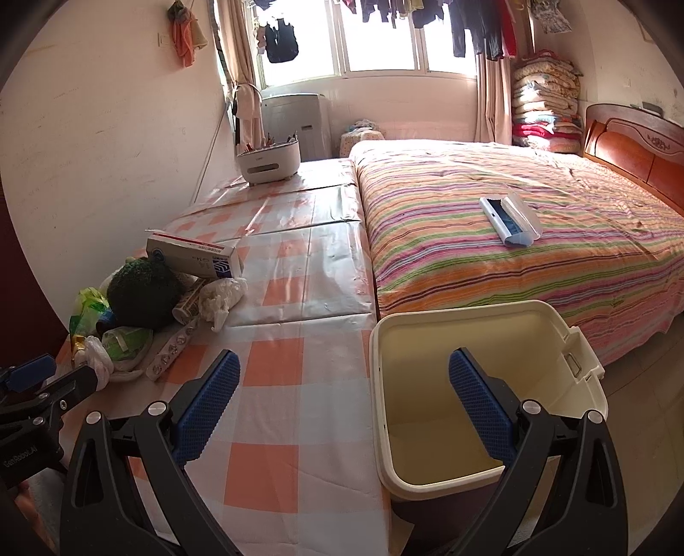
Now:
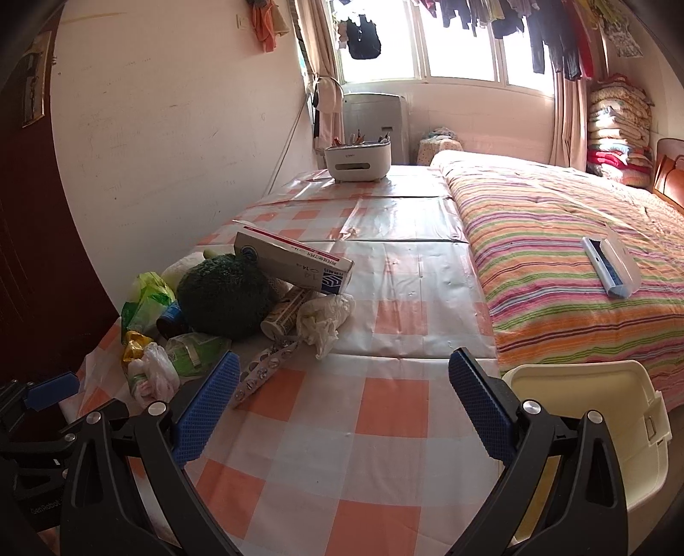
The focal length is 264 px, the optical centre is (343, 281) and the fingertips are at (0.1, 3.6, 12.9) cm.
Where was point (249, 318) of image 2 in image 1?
[162, 308]
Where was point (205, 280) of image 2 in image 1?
[124, 280]
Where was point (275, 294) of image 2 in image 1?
[182, 286]
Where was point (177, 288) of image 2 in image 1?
[107, 293]
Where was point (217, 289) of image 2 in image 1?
[134, 286]
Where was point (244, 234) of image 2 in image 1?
[152, 239]
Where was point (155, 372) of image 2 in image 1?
[93, 357]
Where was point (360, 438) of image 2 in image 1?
[246, 390]
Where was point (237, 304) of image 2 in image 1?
[150, 296]
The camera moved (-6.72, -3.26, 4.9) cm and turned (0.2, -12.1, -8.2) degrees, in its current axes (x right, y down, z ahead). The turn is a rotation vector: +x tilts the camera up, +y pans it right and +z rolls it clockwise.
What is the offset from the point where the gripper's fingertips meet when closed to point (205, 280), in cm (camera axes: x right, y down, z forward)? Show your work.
Match in image 1: (124, 280)
Lens distortion: too large to triangulate
Estimated depth ≈ 23.3 cm
Right of the camera ≈ -13.5 cm
Down from the camera ≈ 0.0 cm
From the fingertips = (right, down, depth) - fingertips = (-13.5, 0.0, 23.3) - (0.1, 3.6, 12.9) = (-13.6, -3.6, 10.4) cm
Between the fingers? no
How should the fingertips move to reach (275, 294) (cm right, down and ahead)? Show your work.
Match in image 1: (182, 286)
Lens distortion: too large to triangulate
Estimated depth ≈ 29.2 cm
Right of the camera ≈ -7.7 cm
Down from the camera ≈ 1.5 cm
From the fingertips = (right, down, depth) - fingertips = (-7.7, 1.5, 29.2) - (0.1, 3.6, 12.9) = (-7.8, -2.1, 16.3) cm
Between the fingers? no
